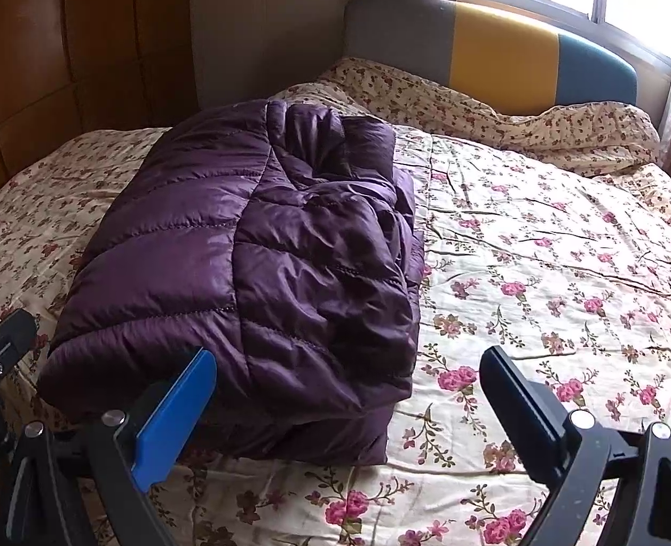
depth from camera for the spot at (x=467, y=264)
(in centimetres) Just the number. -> 31.1
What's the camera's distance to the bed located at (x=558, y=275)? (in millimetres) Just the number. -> 300
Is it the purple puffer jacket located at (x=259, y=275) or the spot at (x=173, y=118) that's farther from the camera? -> spot at (x=173, y=118)
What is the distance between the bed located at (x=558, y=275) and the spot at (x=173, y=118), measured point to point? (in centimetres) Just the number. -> 171.2
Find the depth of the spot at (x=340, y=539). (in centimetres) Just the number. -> 13.5
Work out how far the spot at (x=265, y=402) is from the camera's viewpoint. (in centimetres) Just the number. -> 11.9
